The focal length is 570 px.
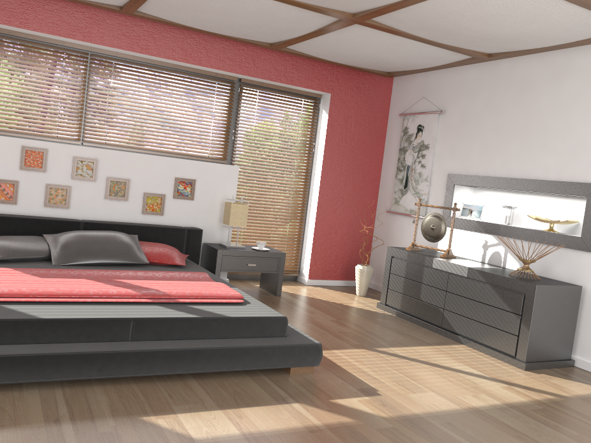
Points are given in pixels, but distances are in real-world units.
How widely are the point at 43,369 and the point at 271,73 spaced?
393cm

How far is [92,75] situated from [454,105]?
344 centimetres

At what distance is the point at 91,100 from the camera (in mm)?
5201

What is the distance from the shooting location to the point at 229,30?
4866 mm

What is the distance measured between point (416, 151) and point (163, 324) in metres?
3.79

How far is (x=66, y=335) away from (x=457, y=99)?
13.9 ft

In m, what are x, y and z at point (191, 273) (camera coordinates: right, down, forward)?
(-0.76, 0.38, 4.18)

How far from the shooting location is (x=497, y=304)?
13.9 feet

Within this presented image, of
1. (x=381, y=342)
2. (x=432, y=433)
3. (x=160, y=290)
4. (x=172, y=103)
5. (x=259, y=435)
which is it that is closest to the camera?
(x=259, y=435)

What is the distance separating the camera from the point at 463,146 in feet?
17.8

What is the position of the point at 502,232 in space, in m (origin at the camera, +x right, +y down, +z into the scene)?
(1.80, 0.09, 4.93)

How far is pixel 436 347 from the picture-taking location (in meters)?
4.30

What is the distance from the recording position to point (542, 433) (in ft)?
9.49

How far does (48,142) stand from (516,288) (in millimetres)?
3912

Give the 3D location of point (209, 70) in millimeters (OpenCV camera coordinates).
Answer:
(-843, -1489, 5567)

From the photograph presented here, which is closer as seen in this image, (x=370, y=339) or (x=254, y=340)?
(x=254, y=340)

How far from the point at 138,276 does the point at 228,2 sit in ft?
6.75

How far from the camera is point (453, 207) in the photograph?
507 cm

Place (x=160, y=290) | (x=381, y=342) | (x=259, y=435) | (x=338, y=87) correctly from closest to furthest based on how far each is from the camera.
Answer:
(x=259, y=435) < (x=160, y=290) < (x=381, y=342) < (x=338, y=87)

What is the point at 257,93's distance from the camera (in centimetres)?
596

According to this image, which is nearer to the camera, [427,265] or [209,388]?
[209,388]

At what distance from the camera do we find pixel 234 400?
2830 millimetres

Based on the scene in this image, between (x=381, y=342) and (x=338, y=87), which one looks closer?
(x=381, y=342)
